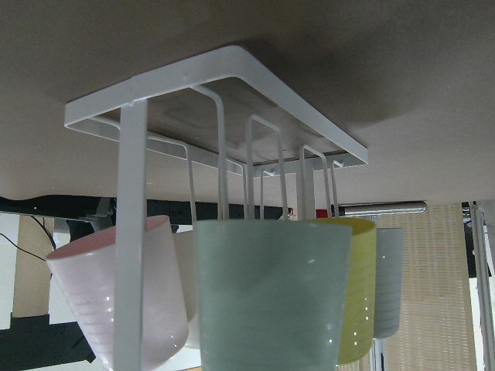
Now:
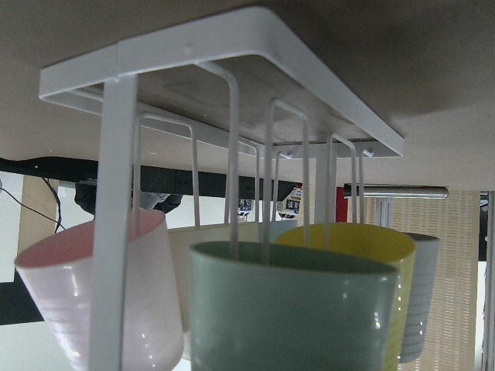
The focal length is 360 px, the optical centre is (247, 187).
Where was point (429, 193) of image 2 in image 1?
[409, 208]
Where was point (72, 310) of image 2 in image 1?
[96, 292]
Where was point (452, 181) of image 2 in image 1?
[426, 193]
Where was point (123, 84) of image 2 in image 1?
[136, 107]
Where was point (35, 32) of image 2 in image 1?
[68, 72]
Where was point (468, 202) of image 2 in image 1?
[451, 218]
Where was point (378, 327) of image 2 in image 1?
[337, 265]
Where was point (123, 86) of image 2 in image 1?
[136, 108]
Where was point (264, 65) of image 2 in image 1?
[242, 88]
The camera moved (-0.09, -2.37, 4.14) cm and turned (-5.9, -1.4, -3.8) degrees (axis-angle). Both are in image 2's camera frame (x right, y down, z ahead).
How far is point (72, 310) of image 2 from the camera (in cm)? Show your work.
Match in image 1: (96, 292)
Lens distortion: small
With the camera's turn undone = (96, 292) rotated by (5.9, 1.4, 3.8) degrees = (104, 242)
Shift in y = 242 − 310 = -68 px
Pixels from centre = 242 − 187 = 55 px
Depth = (focal length × move down − pixels from centre × move ahead) / shift = (360 × (-2.37) − 55 × 4.14) / (-68) = (-853.2 − 227.7) / (-68) = -1080.9 / (-68) = 15.9 cm
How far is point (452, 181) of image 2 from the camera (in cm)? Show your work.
Match in image 1: (426, 193)
Lens distortion: small
With the camera's turn undone = (426, 193) rotated by (5.9, 1.4, 3.8) degrees = (438, 168)
Shift in x = 438 − 452 = -14 px
Pixels from centre = 438 − 247 = 191 px
Depth = (focal length × move right − pixels from centre × move ahead) / shift = (360 × (-0.09) − 191 × 4.14) / (-14) = (-32.4 − 790.74) / (-14) = -823.14 / (-14) = 58.8 cm
